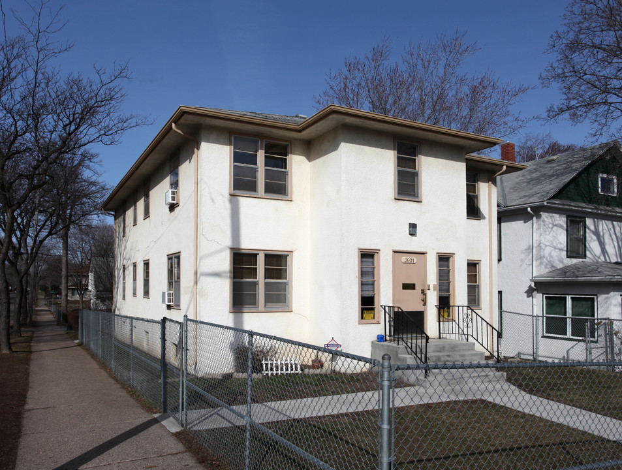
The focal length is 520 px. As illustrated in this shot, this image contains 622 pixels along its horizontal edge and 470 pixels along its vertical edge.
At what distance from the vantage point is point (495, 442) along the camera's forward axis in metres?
6.70

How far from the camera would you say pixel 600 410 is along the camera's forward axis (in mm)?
8852

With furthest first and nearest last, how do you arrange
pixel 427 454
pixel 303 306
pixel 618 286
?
1. pixel 618 286
2. pixel 303 306
3. pixel 427 454

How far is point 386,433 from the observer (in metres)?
3.14

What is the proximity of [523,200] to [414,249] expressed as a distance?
795 cm

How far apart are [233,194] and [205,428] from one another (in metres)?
7.03

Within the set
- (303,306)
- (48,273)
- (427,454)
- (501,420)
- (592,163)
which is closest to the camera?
(427,454)

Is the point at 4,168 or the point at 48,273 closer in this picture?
the point at 4,168

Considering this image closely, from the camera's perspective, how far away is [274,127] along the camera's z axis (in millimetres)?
12859

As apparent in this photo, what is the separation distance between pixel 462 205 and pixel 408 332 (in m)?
3.79

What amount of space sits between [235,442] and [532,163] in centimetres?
2224

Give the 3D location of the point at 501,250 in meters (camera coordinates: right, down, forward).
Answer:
(7.19, 0.60, 19.77)

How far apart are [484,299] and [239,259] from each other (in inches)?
286

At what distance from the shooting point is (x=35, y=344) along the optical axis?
849 inches

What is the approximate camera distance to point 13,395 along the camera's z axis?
32.7 ft

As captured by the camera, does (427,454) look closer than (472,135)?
Yes

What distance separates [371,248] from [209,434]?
715 cm

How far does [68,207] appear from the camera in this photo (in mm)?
25203

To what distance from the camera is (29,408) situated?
889 centimetres

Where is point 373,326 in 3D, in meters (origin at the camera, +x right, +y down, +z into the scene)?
(1.47, 2.18, 12.46)

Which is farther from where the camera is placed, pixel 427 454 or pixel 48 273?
pixel 48 273

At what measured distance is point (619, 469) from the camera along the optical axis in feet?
18.6

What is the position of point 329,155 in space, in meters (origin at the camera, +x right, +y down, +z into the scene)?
(0.45, -1.98, 12.95)
